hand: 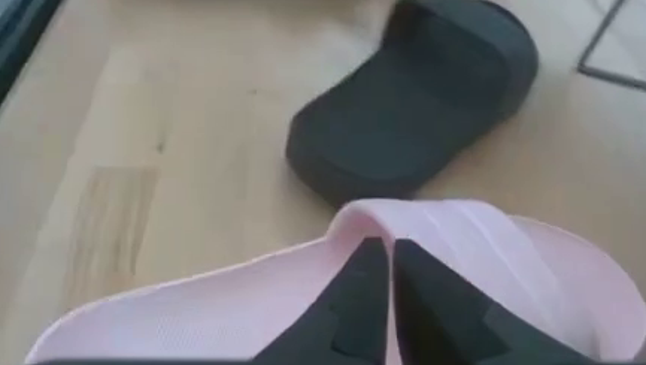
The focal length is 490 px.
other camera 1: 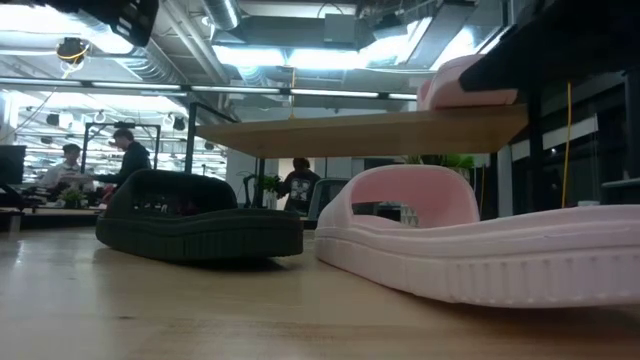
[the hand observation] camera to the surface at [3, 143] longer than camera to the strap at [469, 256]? Yes.
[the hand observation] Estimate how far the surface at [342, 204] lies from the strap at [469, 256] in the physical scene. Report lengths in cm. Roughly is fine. approx 9 centimeters
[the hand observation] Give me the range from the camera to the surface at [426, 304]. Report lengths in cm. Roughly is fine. The surface at [426, 304] sits about 8 centimeters away.
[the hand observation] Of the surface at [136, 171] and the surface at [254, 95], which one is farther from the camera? The surface at [254, 95], I'd say.
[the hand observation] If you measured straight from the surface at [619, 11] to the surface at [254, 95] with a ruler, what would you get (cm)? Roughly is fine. roughly 40 centimeters
